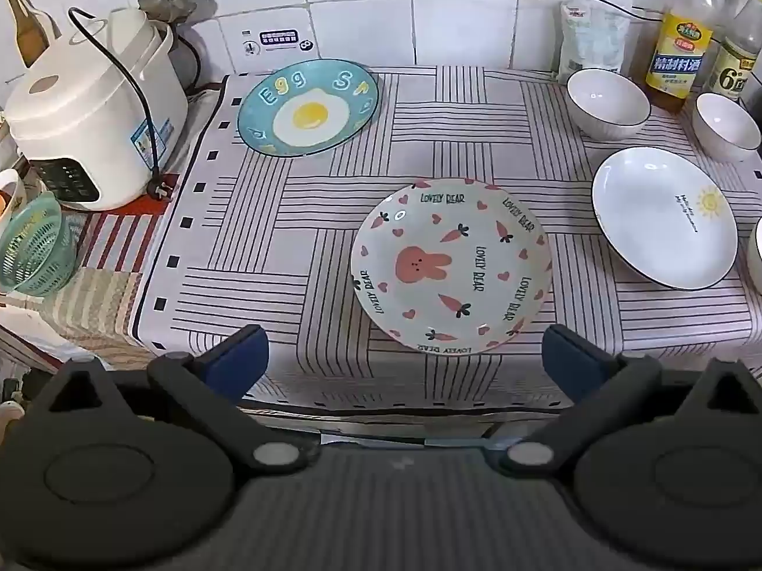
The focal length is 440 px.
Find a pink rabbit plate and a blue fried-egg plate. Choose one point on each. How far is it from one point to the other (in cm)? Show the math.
Pink rabbit plate: at (452, 266), depth ≈ 46.5 cm
Blue fried-egg plate: at (309, 106), depth ≈ 62.2 cm
Offset in the image plane ≈ 29.3 cm
Depth offset = 62.2 - 46.5 = 15.7 cm
Straight-line distance = √(offset in the image plane² + depth offset²) = √(29.3² + 15.7²) = 33.2 cm
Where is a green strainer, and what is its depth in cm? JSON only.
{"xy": [36, 247], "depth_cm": 45.5}
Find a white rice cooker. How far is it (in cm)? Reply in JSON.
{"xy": [97, 125], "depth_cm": 42.9}
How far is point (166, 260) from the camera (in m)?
0.50
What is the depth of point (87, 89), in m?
0.40
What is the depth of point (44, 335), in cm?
51.3
